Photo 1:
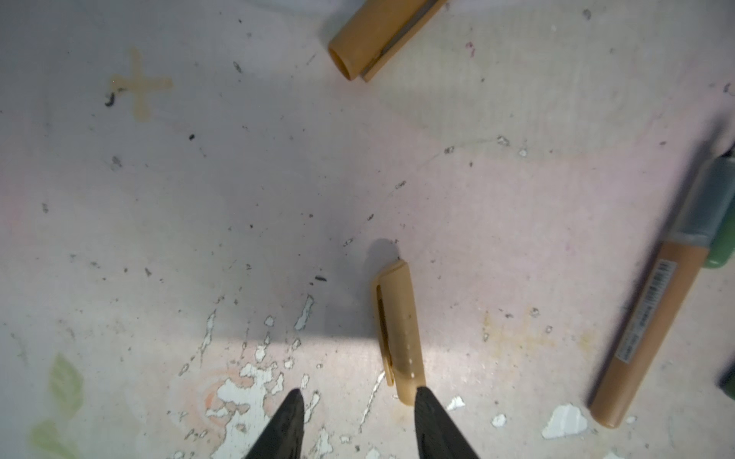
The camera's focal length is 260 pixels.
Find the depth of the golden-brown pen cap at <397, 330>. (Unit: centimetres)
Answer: 10.4 cm
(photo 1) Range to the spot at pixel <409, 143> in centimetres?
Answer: 9.9 cm
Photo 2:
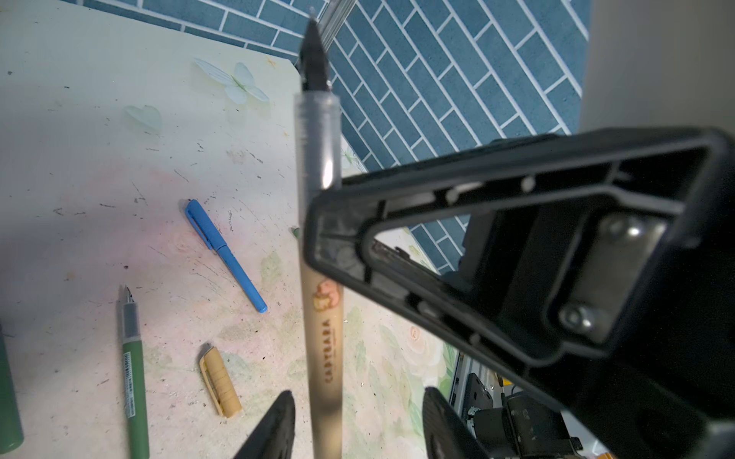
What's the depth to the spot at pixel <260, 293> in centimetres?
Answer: 29.1 cm
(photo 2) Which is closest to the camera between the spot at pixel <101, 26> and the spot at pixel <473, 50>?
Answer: the spot at pixel <101, 26>
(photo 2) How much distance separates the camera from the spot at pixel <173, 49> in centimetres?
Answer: 36.5 cm
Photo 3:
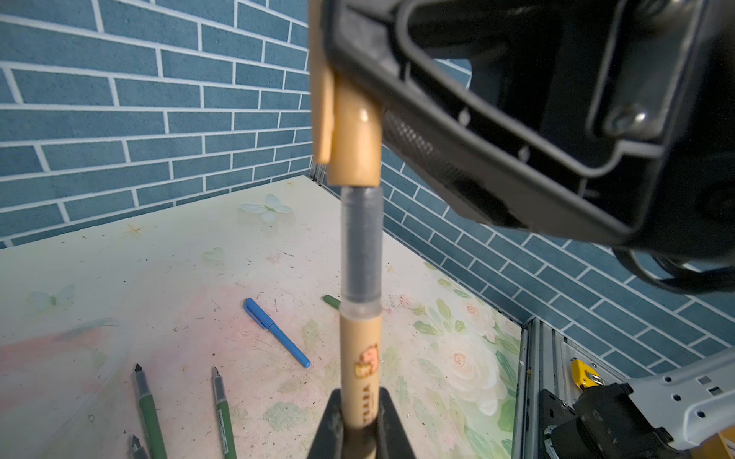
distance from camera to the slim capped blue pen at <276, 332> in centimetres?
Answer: 37.9 cm
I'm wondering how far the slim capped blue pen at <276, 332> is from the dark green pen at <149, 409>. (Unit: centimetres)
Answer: 15.3 cm
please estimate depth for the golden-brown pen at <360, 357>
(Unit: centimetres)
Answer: 7.0 cm
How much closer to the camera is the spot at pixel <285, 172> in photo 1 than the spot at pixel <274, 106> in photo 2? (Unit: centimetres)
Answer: 36.2 cm
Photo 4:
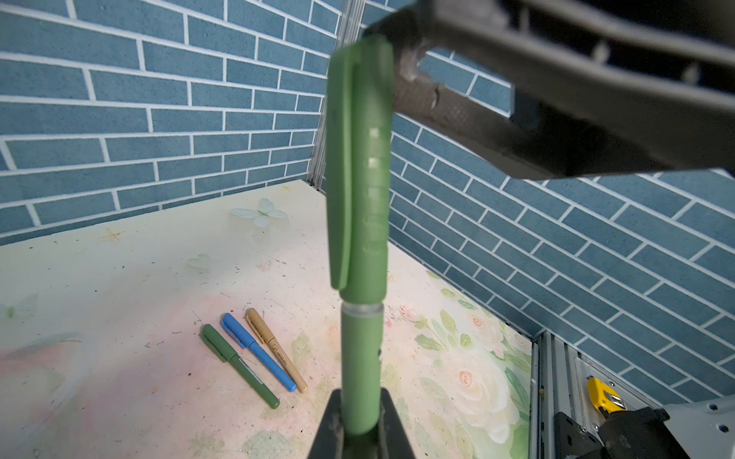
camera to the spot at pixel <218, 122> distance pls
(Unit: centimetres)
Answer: 47.9 cm
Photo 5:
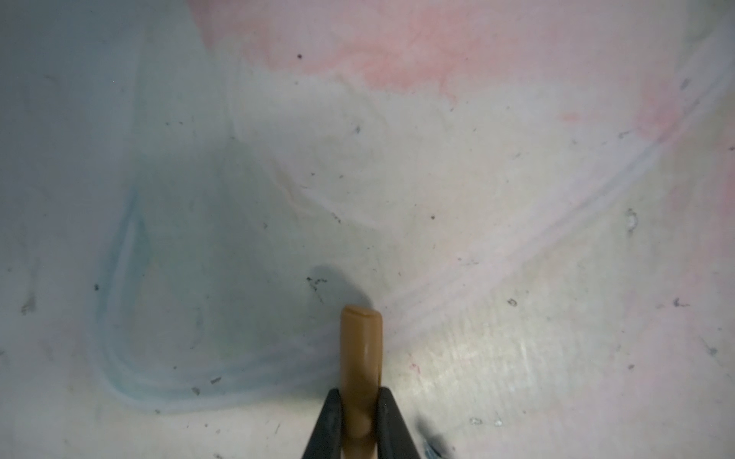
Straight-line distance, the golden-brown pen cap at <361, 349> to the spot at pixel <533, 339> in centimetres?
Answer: 6.3 cm
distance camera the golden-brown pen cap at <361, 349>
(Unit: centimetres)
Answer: 8.0 cm
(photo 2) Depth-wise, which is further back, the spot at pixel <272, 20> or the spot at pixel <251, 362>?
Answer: the spot at pixel <272, 20>
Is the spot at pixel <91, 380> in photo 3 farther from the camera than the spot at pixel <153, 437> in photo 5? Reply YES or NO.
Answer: YES
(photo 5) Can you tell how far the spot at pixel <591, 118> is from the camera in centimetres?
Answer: 7.9 cm
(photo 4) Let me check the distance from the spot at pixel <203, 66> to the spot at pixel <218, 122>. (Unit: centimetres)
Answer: 8.7 cm
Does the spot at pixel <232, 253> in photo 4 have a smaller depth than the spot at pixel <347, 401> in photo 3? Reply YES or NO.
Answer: NO
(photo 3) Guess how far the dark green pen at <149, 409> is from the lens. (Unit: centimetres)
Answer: 26.9 cm
